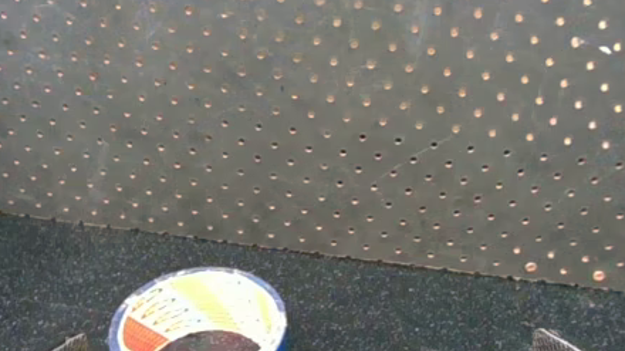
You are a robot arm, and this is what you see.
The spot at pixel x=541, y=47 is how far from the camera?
Its depth is about 29.9 cm.
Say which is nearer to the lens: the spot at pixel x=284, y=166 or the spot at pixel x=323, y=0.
The spot at pixel x=323, y=0 is nearer.
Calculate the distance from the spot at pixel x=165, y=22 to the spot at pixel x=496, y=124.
Roughly 24.0 cm in a straight line.
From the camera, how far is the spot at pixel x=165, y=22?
Roughly 32.8 cm.
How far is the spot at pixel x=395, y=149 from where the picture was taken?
33.7 cm.
